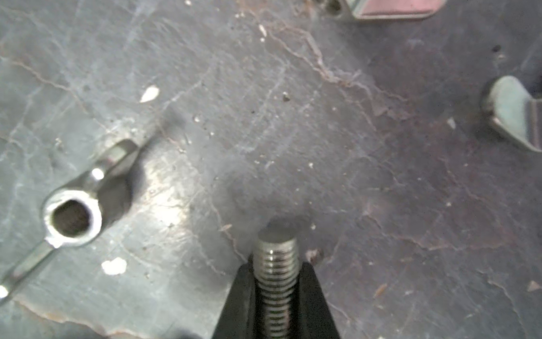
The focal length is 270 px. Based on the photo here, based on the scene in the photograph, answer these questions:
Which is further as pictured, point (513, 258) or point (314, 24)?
point (513, 258)

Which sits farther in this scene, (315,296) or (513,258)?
(513,258)

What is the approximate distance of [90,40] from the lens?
8.3 cm

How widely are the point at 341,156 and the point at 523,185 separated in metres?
0.074

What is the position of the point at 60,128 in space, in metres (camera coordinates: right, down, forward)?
(-0.070, -0.013, 0.089)

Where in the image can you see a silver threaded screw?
[275, 246]

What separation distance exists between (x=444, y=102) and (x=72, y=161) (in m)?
0.132

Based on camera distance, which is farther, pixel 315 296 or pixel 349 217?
pixel 349 217

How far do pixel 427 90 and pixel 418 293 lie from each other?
0.076m

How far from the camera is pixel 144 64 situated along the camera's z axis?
0.085 m

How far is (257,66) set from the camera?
87mm

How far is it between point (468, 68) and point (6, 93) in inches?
6.18

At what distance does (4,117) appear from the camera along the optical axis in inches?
3.45

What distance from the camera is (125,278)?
104 mm

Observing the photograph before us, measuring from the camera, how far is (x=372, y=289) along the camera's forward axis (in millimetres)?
112

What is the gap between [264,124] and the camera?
92 millimetres

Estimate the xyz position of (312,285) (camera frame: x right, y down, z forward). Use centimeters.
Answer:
(1.1, 2.9, 7.8)

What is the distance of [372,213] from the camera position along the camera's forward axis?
0.103 metres
